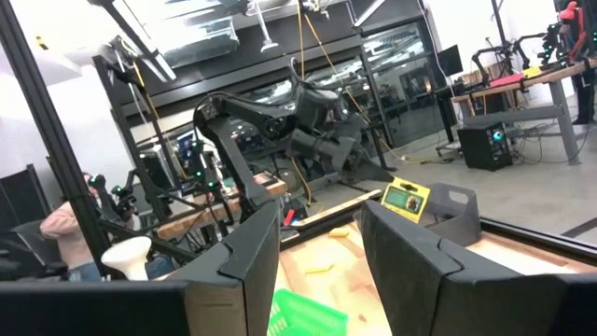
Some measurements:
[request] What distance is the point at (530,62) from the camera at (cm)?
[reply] 302.7 cm
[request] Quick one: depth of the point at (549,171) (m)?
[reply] 2.576 m
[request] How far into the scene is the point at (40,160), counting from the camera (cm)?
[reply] 340.5 cm
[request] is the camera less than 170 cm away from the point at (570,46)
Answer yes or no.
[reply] No
